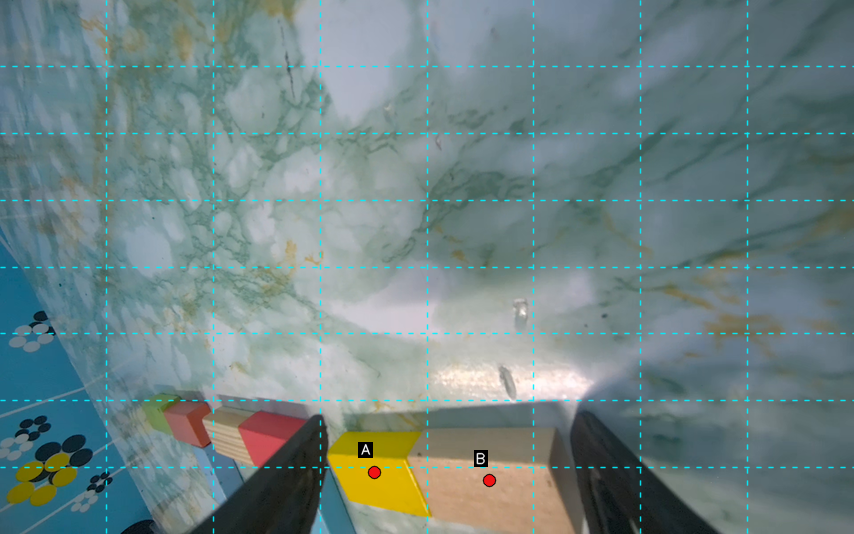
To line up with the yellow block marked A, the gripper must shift left.
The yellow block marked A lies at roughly 5 in from the camera.
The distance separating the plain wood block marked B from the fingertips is 1 in.
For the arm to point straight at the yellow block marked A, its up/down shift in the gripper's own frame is 2 in down.
